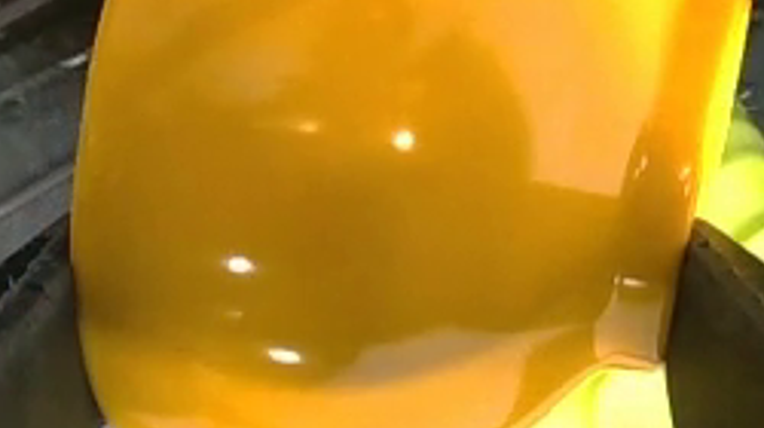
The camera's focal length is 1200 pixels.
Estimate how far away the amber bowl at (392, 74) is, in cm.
12.8
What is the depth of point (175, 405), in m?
0.127
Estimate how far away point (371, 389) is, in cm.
12.5
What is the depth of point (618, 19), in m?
0.129
